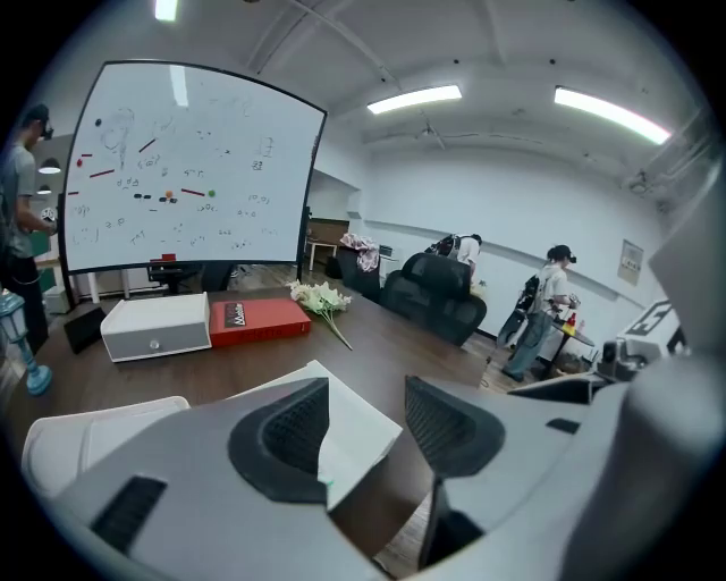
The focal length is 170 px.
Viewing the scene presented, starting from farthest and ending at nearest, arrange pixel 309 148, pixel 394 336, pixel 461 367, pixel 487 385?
pixel 487 385, pixel 309 148, pixel 394 336, pixel 461 367

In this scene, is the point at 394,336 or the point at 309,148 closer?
the point at 394,336

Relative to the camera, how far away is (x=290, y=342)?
404mm

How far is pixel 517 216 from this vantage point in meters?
1.919

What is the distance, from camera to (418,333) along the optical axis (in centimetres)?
60.8

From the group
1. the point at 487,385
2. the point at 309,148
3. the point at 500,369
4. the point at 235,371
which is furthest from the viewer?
the point at 500,369

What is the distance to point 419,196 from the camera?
2.942 metres

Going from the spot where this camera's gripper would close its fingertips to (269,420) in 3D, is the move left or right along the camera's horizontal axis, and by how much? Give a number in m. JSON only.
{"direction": "left", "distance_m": 0.050}

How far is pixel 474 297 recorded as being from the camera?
2.249 feet

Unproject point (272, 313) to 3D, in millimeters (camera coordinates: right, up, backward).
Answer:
(-263, -55, -443)

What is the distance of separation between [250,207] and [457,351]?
3.458ft

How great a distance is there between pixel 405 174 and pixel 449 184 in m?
0.995

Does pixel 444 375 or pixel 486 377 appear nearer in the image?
pixel 444 375

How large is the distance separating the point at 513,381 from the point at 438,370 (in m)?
1.979

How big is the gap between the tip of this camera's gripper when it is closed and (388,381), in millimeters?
284

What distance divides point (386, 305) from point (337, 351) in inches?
19.81

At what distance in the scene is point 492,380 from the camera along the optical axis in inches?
57.93

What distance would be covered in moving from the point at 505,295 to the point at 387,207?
282.6 centimetres

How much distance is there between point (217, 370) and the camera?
0.253 meters

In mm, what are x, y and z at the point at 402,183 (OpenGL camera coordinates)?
(731, 2296, -3131)

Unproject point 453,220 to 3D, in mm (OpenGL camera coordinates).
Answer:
(1477, 1260, -2610)

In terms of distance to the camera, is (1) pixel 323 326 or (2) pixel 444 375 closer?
(2) pixel 444 375

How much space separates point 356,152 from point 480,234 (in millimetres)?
3145

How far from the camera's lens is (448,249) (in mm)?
1847

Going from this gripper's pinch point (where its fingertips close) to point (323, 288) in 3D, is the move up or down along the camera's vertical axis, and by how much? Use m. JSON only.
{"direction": "up", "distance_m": 0.073}

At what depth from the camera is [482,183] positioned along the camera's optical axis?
85.44 inches

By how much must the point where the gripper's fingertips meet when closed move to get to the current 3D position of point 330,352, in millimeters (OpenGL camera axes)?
(-97, -91, -297)
